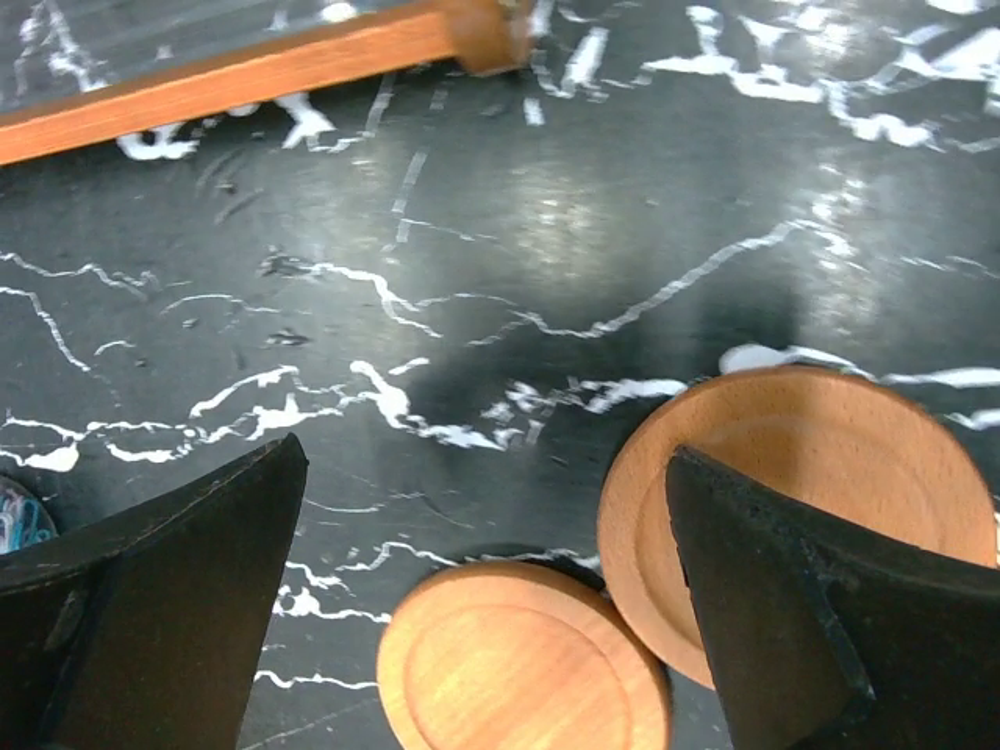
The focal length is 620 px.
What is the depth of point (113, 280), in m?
0.196
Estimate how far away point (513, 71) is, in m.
0.148
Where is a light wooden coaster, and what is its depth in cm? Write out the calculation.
Pixel: (505, 657)
Edges: (378, 656), (650, 656)
Apparent size = 650 - 378 = 272 px
Actual size: about 8.3 cm
Distance from the camera = focal length * actual size / apparent size = 620 * 8.3 / 272 = 18.9 cm
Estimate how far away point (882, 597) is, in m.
0.067
